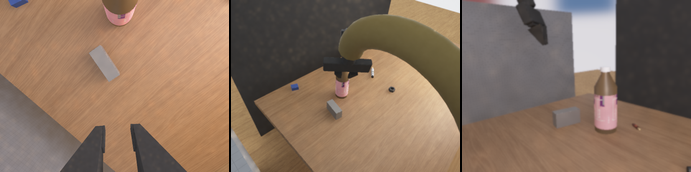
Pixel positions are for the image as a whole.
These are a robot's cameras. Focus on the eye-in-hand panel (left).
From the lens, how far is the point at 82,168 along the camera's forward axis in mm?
91

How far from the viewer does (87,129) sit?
0.44m

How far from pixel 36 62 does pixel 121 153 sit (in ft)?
1.28

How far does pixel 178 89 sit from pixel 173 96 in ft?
0.08

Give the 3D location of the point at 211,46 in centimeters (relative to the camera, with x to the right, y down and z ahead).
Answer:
(26.6, -10.7, 37.1)

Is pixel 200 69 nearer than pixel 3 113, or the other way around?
pixel 200 69

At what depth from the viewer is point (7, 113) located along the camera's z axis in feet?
1.62

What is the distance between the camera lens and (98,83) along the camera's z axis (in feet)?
1.33

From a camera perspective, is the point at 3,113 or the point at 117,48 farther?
the point at 3,113

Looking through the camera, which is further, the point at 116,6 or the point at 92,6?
the point at 92,6

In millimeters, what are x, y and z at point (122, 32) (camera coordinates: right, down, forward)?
(23, -144, 369)

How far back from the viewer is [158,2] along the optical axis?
0.35 m

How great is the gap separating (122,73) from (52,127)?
0.43 metres

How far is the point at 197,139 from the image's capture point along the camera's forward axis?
1.441 ft

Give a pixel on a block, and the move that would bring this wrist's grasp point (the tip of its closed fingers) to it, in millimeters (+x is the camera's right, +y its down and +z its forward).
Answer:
(104, 63), offset (-28, -99, 202)

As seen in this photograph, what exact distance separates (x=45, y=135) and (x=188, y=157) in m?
0.54

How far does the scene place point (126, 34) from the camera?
0.37 meters

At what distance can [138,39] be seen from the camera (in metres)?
0.37
